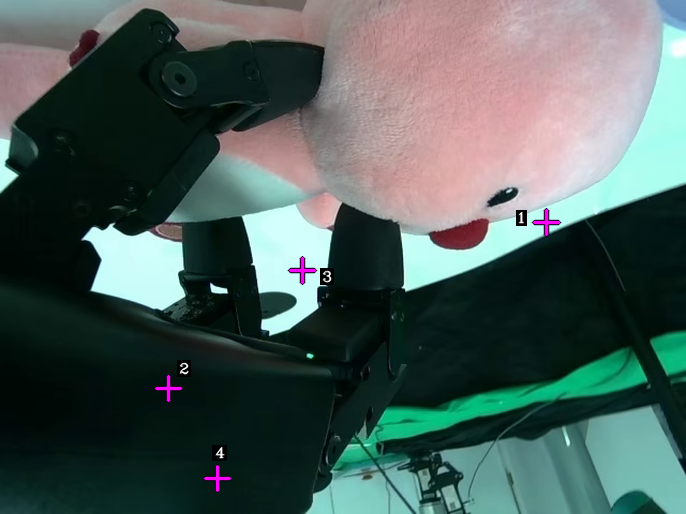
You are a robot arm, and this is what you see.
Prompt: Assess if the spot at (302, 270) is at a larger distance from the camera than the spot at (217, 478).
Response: Yes.

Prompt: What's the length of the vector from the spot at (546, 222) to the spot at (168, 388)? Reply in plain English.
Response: It comes to 37.5 centimeters.

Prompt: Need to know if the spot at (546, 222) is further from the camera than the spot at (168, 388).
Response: Yes.

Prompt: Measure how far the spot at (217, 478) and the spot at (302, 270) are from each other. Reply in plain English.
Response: ~29.3 centimeters

